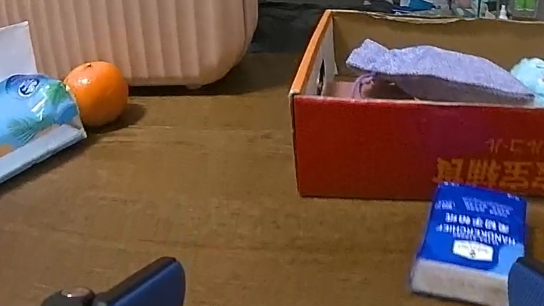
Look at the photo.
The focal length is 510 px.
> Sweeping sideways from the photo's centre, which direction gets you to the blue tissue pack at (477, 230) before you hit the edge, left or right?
right
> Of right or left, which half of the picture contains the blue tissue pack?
right
